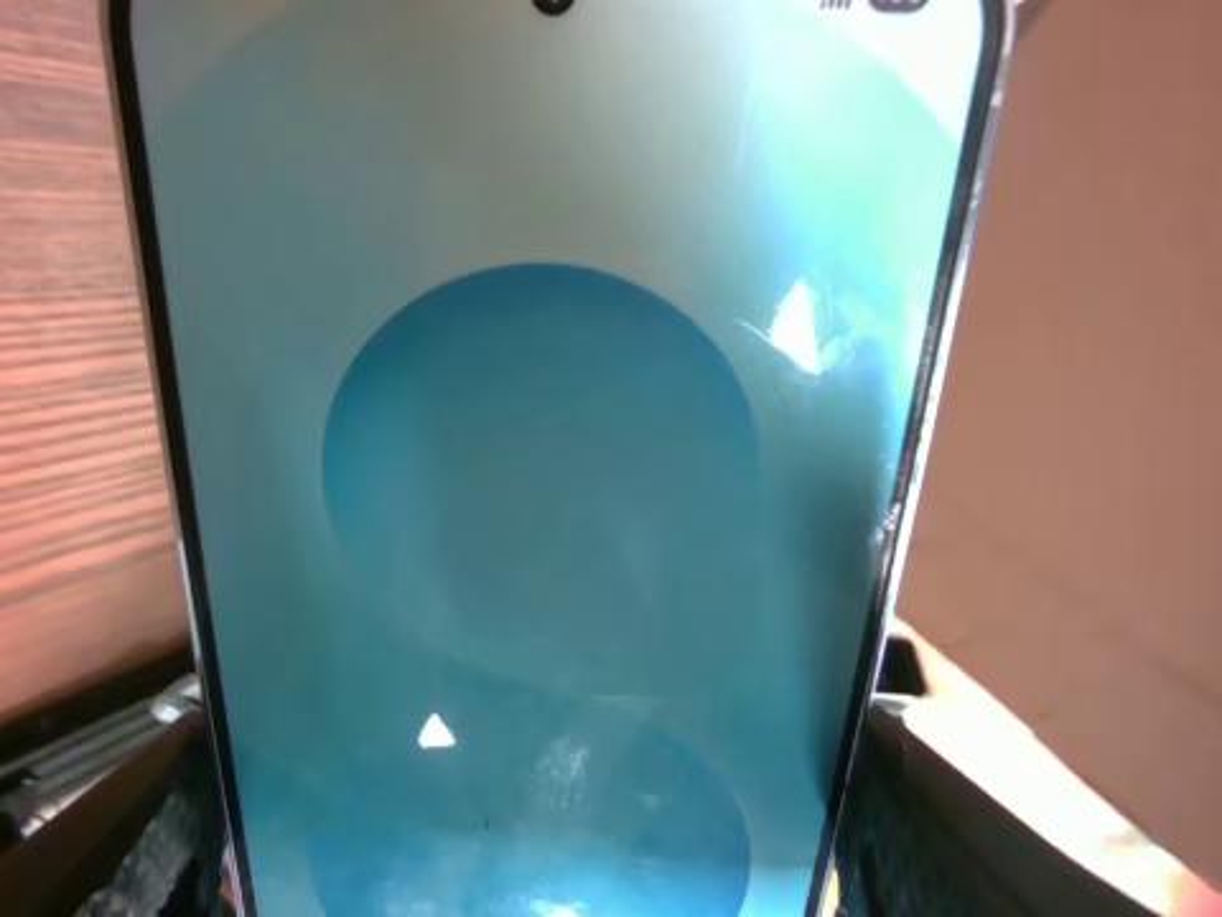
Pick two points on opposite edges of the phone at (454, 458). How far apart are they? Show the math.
Real size ≈ 6.7 cm
Edges: (169, 458), (920, 458)
Size in pixels = 920 − 169 = 751 px
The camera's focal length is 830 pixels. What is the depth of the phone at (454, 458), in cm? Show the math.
Depth = focal length × real size / size in pixels = 830 × 6.7 / 751 = 7.4 cm
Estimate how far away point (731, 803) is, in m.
0.09
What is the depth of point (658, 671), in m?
0.08
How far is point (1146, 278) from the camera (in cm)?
67.6
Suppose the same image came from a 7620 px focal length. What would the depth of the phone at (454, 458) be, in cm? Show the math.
Depth = focal length × real size / size in pixels = 7620 × 6.7 / 751 = 68.0 cm
